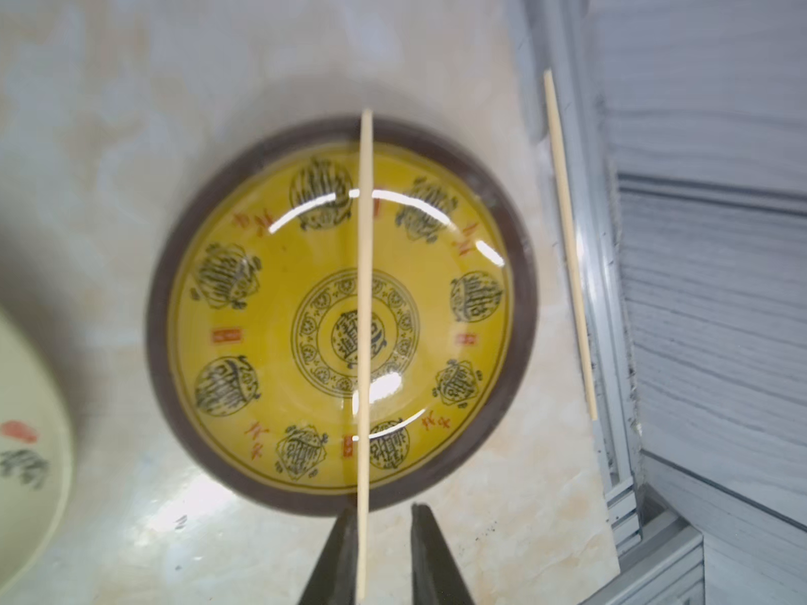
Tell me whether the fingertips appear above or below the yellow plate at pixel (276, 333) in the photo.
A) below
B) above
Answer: A
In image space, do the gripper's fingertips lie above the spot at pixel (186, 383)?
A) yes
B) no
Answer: B
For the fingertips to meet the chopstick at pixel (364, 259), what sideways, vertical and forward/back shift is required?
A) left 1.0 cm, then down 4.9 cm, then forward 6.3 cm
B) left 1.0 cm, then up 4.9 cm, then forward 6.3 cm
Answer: B
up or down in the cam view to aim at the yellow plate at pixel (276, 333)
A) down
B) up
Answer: B
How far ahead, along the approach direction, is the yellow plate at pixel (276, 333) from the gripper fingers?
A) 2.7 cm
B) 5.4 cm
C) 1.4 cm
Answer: B
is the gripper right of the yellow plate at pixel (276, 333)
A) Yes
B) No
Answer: A
